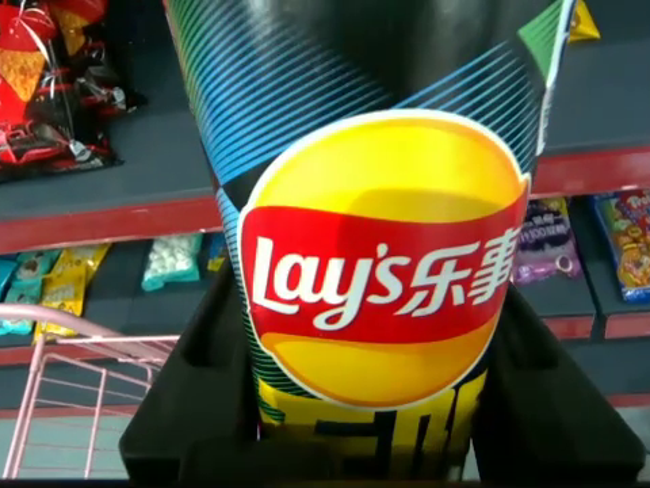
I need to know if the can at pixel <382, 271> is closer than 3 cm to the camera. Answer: No
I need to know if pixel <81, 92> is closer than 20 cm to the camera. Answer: No
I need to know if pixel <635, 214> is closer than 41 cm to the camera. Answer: No
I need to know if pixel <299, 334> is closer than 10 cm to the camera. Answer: Yes
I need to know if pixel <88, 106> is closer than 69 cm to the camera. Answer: Yes
